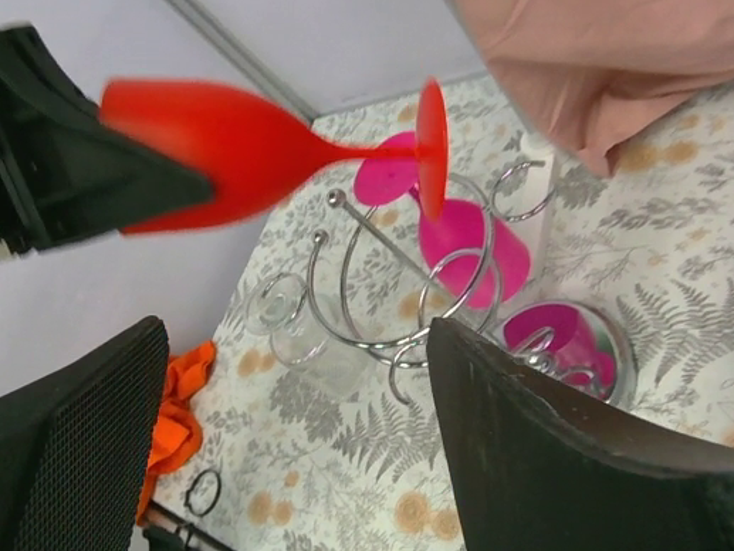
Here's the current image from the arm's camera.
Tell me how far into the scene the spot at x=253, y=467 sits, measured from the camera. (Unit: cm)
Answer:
77.3 centimeters
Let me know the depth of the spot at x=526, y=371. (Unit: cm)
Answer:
11.1 centimeters
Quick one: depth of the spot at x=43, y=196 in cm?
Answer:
26.3 centimeters
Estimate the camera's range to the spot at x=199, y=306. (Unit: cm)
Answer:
100.6 centimeters
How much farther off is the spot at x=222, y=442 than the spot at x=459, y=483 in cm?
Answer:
71.1 centimeters
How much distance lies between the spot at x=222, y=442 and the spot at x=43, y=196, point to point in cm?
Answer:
63.5 centimeters
